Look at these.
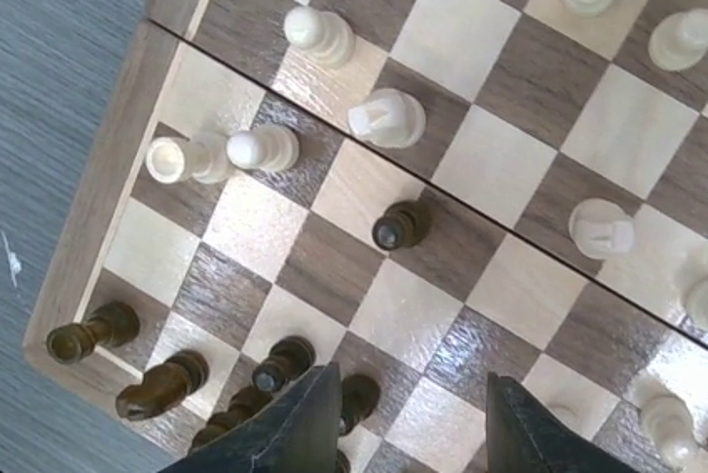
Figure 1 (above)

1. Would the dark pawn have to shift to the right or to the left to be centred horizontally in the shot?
Right
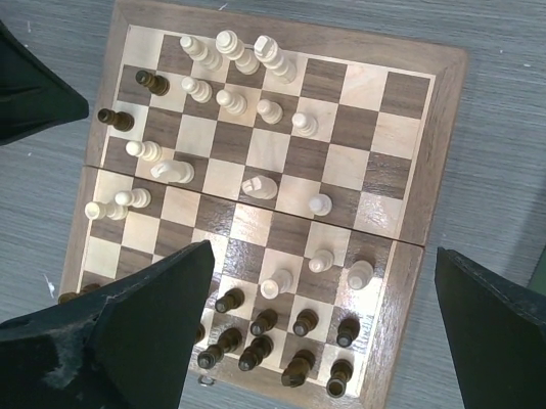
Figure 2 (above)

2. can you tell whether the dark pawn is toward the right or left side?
Left
